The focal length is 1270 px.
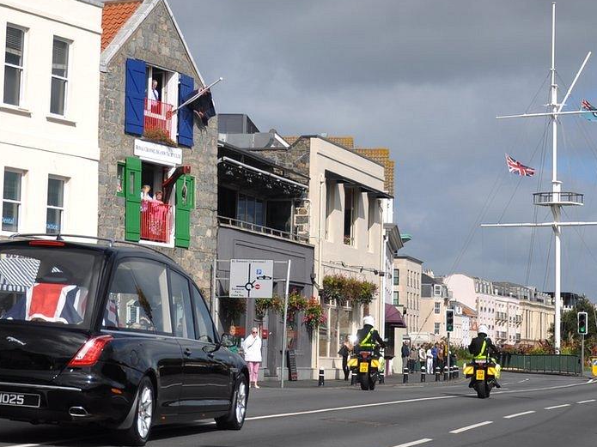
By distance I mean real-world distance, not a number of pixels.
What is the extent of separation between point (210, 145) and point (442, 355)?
23.1 meters

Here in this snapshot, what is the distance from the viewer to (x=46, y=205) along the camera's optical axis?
34.1 m

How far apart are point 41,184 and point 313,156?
18.2m

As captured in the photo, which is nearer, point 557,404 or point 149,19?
point 557,404

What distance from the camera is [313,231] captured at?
5059 centimetres

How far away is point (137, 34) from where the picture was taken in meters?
37.4

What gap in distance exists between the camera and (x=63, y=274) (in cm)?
1184

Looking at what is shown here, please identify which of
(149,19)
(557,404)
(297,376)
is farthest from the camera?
(297,376)

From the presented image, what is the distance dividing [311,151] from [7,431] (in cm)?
3756

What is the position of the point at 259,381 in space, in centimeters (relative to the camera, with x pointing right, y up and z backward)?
(-122, -501, -4025)

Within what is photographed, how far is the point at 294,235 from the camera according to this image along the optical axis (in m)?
49.5

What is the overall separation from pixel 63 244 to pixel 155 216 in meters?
26.6

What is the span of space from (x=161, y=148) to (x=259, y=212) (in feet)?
36.5

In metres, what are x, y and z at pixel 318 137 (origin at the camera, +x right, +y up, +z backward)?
(0.79, 3.43, -50.78)

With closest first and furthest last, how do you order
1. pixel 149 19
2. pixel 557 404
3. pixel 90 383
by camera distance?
pixel 90 383
pixel 557 404
pixel 149 19

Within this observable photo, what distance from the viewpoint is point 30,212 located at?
33.5m

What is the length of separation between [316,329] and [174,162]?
12978 millimetres

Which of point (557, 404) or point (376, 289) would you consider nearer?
point (557, 404)

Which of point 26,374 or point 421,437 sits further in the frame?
point 421,437

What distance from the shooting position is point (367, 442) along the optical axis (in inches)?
601

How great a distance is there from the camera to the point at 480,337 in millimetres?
30343

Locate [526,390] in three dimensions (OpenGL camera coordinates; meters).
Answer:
(7.00, -5.13, -38.88)

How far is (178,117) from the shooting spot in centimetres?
3948
